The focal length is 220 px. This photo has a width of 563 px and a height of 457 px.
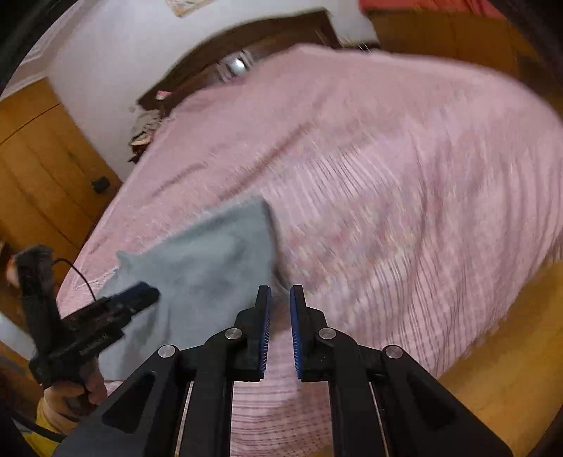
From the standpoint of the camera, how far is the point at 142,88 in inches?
59.97

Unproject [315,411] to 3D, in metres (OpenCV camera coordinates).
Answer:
(0.024, 0.123, 0.115)

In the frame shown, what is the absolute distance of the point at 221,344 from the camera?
0.223 feet

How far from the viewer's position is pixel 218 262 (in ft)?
0.701

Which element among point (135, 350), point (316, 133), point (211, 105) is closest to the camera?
point (135, 350)

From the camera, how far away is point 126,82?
1.415 meters

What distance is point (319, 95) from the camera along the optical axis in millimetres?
415

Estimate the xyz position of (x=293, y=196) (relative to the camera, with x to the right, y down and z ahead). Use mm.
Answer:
(13, -45, 240)

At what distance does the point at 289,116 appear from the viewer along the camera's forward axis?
1.270 feet

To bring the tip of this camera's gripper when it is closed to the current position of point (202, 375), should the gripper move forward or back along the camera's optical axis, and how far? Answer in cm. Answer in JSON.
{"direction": "back", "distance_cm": 7.7}

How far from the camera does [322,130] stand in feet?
1.004

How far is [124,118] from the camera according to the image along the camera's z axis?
171.0cm

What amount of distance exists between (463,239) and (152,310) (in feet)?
1.155

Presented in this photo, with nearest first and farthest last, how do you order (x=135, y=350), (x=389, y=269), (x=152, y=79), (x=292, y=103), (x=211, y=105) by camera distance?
(x=389, y=269) → (x=135, y=350) → (x=292, y=103) → (x=211, y=105) → (x=152, y=79)

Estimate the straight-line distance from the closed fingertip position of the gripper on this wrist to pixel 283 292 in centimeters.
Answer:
5.2

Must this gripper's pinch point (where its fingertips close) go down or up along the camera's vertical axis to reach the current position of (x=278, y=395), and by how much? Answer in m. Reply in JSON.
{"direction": "down", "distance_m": 0.082}

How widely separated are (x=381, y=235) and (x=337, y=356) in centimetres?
13.3

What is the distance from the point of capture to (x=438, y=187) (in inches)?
6.48

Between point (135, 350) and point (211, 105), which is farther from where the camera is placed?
point (211, 105)

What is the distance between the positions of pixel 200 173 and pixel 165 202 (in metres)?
0.094

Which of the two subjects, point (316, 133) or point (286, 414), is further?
point (316, 133)

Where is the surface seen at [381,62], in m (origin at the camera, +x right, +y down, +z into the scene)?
(0.338, -0.590, 0.495)

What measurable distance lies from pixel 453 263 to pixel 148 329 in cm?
33.9

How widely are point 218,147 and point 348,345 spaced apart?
0.445 metres

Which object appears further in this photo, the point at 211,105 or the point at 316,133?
the point at 211,105

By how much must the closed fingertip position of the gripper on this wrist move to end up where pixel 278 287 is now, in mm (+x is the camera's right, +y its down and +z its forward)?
(-3, 7, 53)
